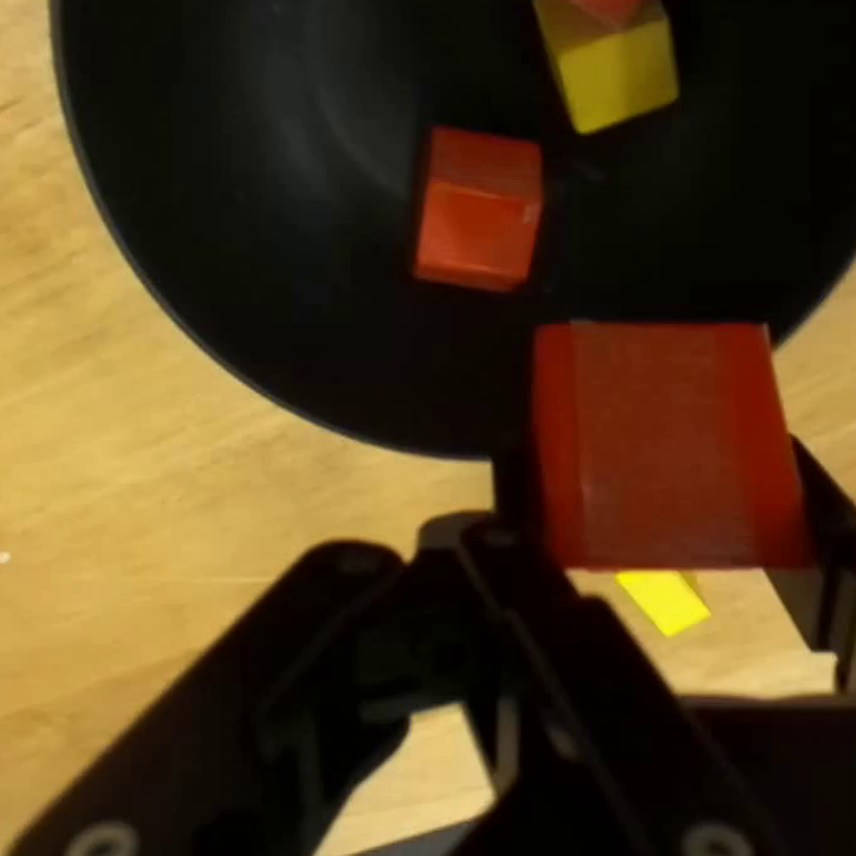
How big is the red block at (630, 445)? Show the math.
Real size ≈ 4.0 cm
Endpoints: (537, 447), (790, 444)
Size in the image = √((790 − 537)² + (447 − 444)²) = 253 px
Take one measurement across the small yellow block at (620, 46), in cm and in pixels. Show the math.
Real size ≈ 2.9 cm
Endpoints: (552, 66), (670, 32)
Size in the image = √((670 − 552)² + (66 − 32)²) = 123 px
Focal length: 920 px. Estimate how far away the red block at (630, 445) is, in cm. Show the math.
Distance from the camera = focal length × real size ÷ size in the image = 920 × 4.0 ÷ 253 = 14.5 cm
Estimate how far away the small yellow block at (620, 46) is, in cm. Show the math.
Distance from the camera = focal length × real size ÷ size in the image = 920 × 2.9 ÷ 123 = 21.7 cm
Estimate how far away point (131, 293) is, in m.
0.267
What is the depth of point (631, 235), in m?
0.255
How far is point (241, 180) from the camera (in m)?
0.221
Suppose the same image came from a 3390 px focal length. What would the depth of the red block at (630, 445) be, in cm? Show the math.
Distance from the camera = focal length × real size ÷ size in the image = 3390 × 4.0 ÷ 253 = 53.6 cm
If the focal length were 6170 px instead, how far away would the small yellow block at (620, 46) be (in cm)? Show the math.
Distance from the camera = focal length × real size ÷ size in the image = 6170 × 2.9 ÷ 123 = 145.5 cm
